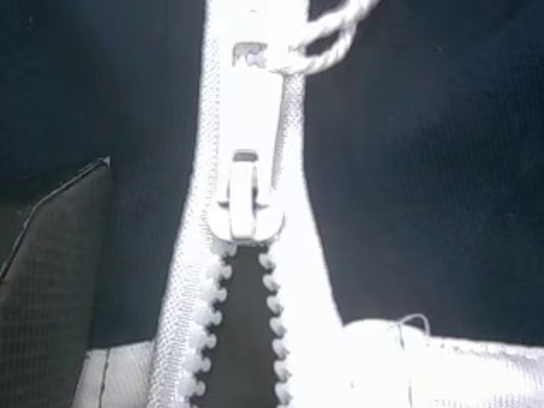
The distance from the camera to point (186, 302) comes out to 95 millimeters.
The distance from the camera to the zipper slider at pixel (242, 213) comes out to 95 millimeters.
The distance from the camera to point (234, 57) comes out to 100 millimeters.
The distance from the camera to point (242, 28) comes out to 99 millimeters.
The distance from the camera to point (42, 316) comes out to 73 millimeters.
